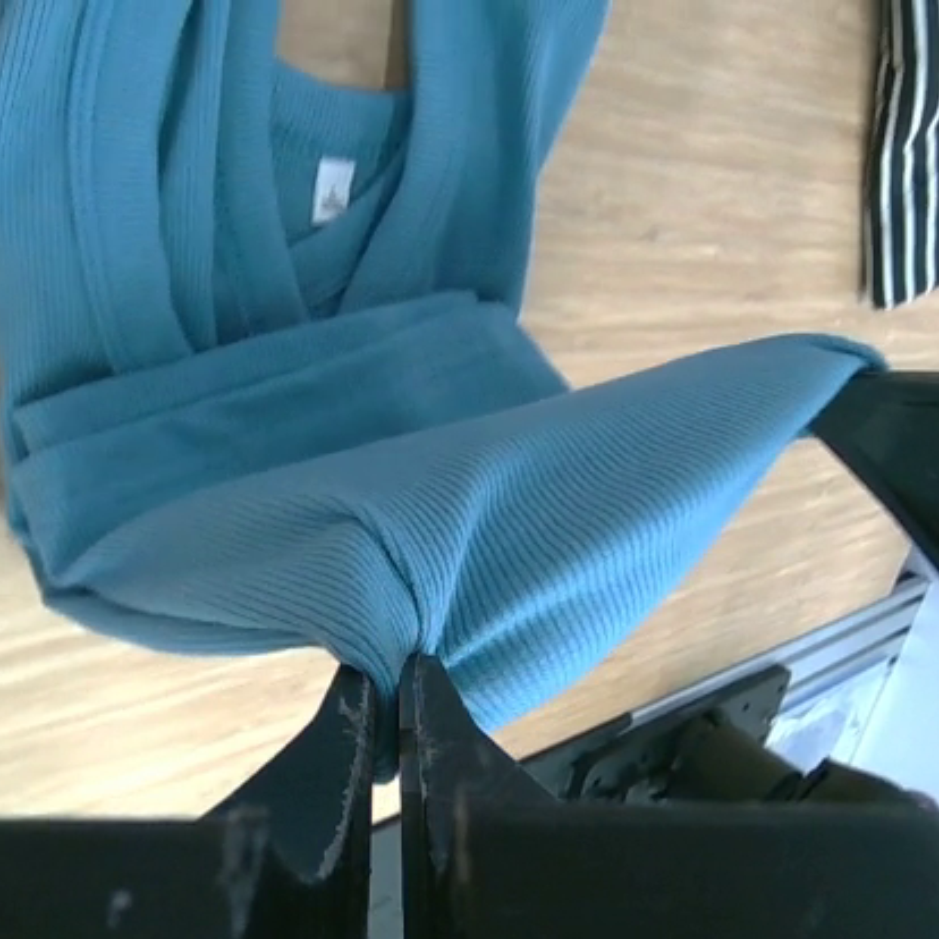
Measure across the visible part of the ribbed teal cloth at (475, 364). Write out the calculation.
True size ≈ 19.4 cm
Opposite edges: (1, 364), (872, 364)
Size in pixels = 872 − 1 = 871 px
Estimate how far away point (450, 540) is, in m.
0.152
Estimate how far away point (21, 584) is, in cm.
23.5
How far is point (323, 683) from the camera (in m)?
0.325
